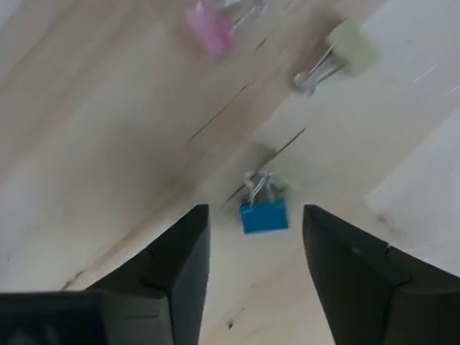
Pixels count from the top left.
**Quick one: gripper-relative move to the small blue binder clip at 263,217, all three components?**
0.000 m to the left, 0.001 m up, 0.001 m forward

